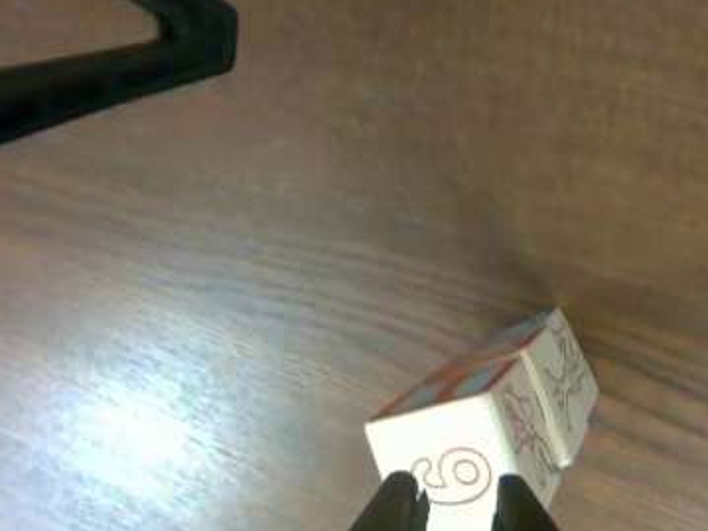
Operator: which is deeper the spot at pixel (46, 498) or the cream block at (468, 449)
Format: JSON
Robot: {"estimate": "spot at pixel (46, 498)"}
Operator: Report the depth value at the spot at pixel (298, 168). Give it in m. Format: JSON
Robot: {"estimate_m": 0.241}
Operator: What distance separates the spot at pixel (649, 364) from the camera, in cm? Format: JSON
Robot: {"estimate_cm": 19.0}
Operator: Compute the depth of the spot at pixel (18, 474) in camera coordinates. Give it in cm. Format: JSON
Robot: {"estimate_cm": 33.6}
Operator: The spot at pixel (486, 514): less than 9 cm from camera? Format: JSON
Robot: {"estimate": false}
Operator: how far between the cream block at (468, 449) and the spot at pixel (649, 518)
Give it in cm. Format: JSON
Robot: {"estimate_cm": 11.3}
